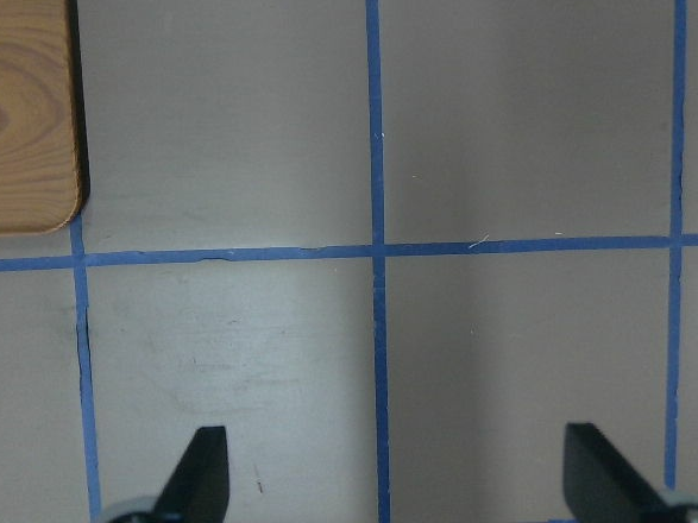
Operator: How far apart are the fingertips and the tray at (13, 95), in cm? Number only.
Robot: 42.0
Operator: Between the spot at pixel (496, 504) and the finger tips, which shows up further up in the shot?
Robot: the finger tips
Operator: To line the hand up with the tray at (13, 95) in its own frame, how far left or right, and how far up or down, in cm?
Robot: left: 27.5, up: 14.1
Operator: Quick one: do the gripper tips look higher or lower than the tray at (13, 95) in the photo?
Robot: lower
